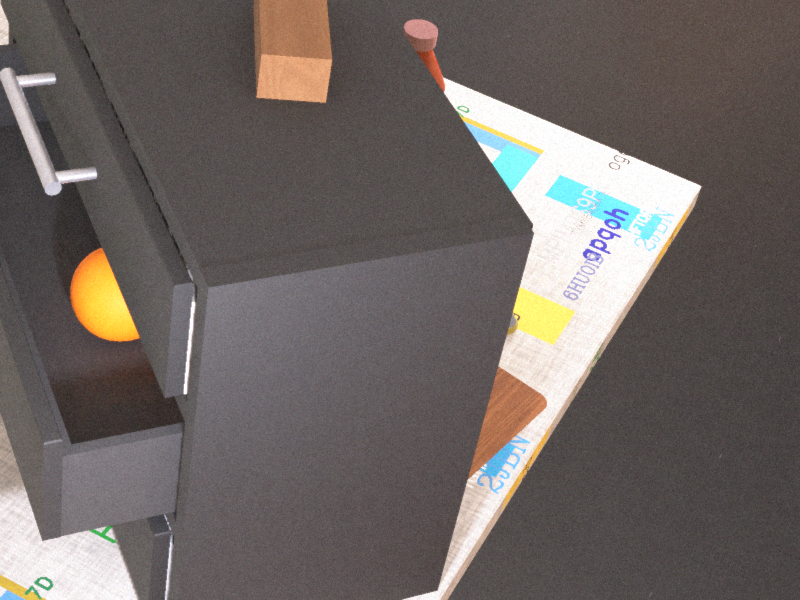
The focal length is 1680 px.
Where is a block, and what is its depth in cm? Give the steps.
Pixel: (292, 49)
Edge pixels: (255, 51), (330, 51)
Apparent span = 330 − 255 = 75 px
Actual span ≈ 4.7 cm
Depth = focal length × actual span / apparent span = 1680 × 4.7 / 75 = 105.3 cm
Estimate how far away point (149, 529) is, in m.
1.114
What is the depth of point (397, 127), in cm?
106.7
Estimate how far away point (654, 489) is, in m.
2.413
